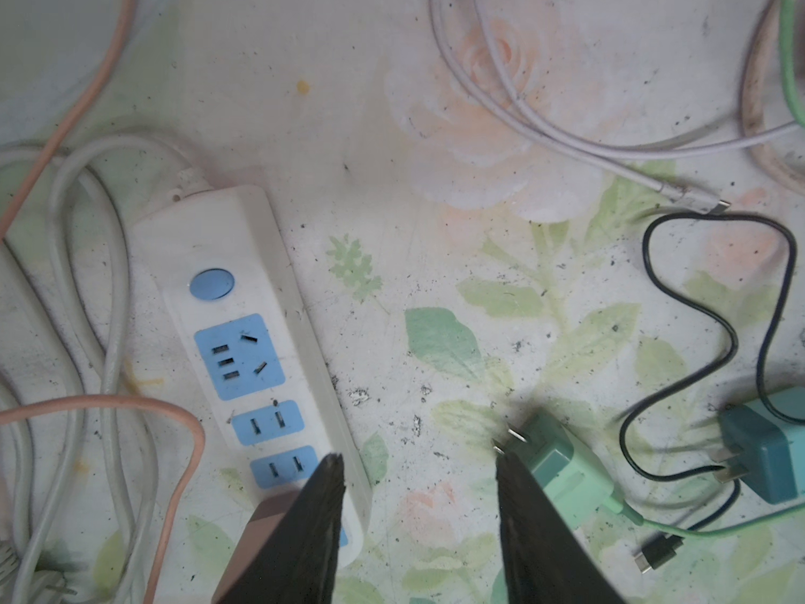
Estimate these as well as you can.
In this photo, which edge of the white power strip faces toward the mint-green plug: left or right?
Right.

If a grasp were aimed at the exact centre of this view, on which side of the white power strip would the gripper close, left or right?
Right.

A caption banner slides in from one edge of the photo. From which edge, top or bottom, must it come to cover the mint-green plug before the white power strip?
Bottom.

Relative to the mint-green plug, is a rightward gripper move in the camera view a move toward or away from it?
Toward.

